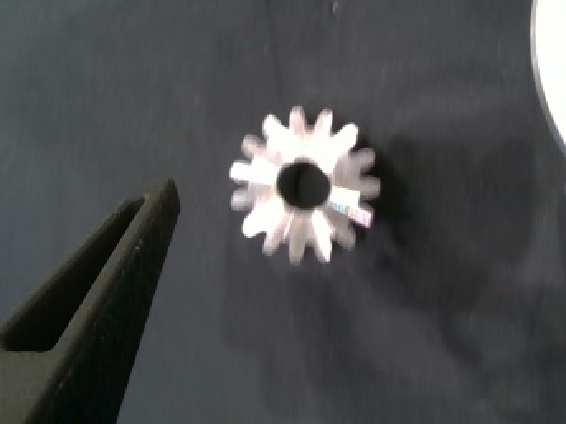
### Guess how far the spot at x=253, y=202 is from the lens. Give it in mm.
152 millimeters.

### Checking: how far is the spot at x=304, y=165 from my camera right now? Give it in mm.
152 millimeters.

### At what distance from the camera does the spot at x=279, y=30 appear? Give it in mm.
169 millimeters.

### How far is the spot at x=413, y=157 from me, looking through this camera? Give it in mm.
165 millimeters.

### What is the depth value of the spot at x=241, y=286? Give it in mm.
182 millimeters.

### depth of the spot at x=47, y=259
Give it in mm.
196 millimeters.

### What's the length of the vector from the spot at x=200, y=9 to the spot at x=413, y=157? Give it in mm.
82 millimeters.

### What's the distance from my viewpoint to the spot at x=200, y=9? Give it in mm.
174 millimeters.

